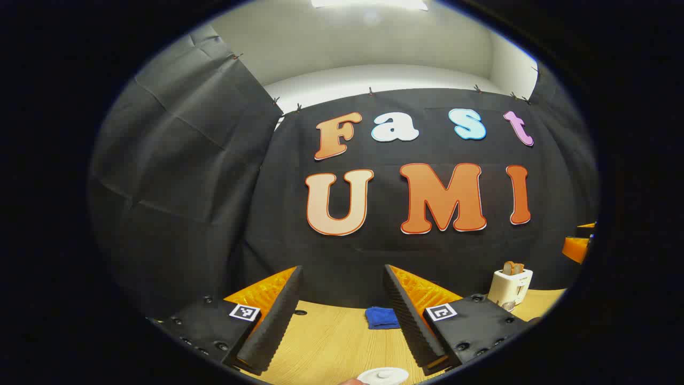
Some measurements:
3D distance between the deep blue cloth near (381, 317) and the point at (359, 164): 0.750 m
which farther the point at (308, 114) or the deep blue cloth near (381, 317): the point at (308, 114)
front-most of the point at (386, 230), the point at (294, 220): the point at (386, 230)
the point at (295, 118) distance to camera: 1.099 m
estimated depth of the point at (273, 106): 1.109 m
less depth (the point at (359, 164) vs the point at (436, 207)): the point at (436, 207)
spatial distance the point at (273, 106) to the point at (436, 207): 1.342 m
